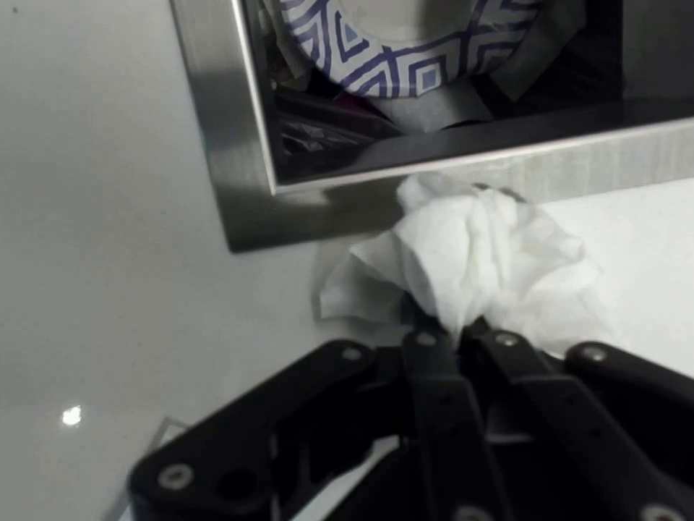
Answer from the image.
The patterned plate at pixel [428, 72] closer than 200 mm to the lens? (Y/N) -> N
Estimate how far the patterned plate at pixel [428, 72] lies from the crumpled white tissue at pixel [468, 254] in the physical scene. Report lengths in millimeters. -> 226 mm
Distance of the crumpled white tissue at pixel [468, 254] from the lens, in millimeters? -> 150 mm
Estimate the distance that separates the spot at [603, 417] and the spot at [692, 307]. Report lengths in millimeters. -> 123 mm
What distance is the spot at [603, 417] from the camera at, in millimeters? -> 93 mm
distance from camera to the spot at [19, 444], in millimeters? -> 175 mm
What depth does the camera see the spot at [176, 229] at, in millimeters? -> 160 mm
